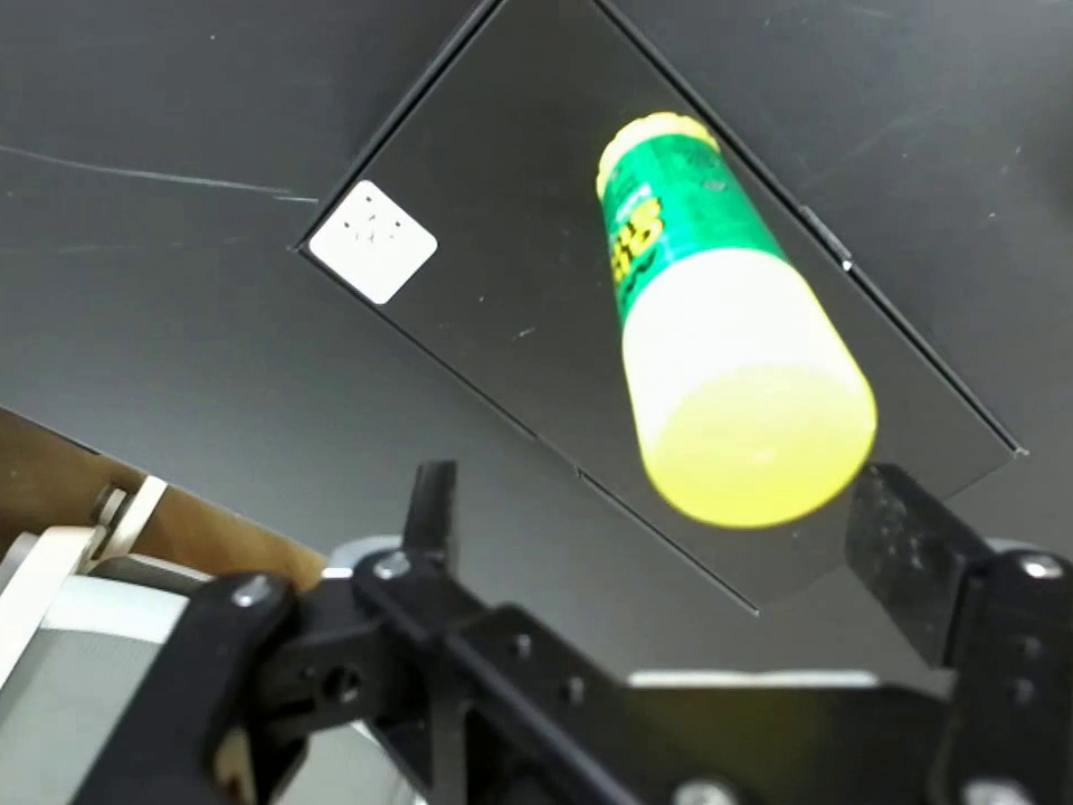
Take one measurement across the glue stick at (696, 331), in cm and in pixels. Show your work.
Actual size ≈ 3.0 cm
Endpoints: (625, 376), (797, 270)
Size in pixels = √((797 - 625)² + (376 - 270)²) = 202 px
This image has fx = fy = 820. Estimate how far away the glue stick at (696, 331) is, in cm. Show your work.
Depth = focal length × actual size / size in pixels = 820 × 3.0 / 202 = 12.2 cm
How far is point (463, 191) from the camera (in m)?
0.208
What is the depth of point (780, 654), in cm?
41.0
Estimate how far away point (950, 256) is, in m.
0.290
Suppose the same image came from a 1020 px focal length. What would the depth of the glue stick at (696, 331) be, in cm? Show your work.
Depth = focal length × actual size / size in pixels = 1020 × 3.0 / 202 = 15.1 cm
